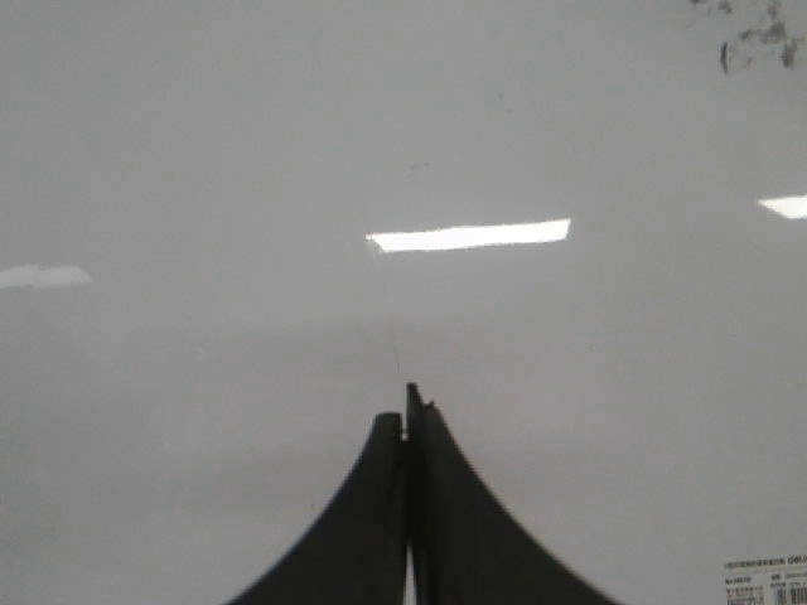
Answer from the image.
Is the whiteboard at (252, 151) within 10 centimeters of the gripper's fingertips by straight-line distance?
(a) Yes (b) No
(b)
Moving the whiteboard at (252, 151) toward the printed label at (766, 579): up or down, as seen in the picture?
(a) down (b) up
(a)
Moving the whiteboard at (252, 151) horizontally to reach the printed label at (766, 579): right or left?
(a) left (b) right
(b)
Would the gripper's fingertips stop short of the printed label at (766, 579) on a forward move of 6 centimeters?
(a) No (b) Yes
(b)
